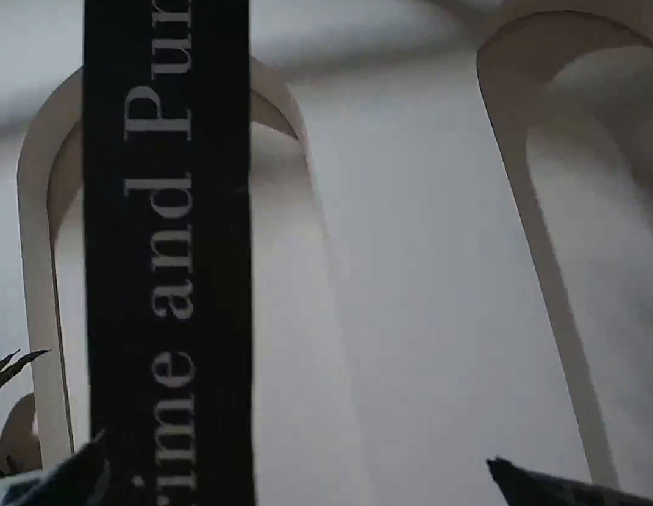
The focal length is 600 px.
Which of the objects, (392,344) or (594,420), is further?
(594,420)

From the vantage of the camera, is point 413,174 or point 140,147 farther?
point 413,174

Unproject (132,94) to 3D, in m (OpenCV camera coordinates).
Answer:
(-0.044, -0.037, 0.135)

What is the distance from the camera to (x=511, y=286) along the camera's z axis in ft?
4.89

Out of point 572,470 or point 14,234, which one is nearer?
point 572,470

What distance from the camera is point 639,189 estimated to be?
1.79 meters

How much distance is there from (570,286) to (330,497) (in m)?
0.90

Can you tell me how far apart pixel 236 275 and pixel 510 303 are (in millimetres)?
1432

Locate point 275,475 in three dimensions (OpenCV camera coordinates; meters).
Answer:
(-0.131, 0.587, 1.519)

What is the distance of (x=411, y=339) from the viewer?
144.7cm

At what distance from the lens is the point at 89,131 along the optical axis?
0.13 m

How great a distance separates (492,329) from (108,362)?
1.42 meters

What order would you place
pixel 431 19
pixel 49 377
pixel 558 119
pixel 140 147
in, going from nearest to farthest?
pixel 140 147
pixel 49 377
pixel 431 19
pixel 558 119

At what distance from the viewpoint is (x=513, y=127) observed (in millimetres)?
1851

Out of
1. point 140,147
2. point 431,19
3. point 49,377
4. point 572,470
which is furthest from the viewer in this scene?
point 431,19

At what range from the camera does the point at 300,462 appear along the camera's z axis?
1530 millimetres

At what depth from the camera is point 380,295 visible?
147.9 centimetres

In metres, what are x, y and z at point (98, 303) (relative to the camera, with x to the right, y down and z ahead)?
(-0.051, 0.011, 0.130)

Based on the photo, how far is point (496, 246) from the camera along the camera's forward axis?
59.98 inches

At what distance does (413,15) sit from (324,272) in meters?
0.79

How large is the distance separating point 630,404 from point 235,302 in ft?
5.72

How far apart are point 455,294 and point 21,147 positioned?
4.044ft

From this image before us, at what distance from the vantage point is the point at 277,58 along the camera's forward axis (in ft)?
5.52
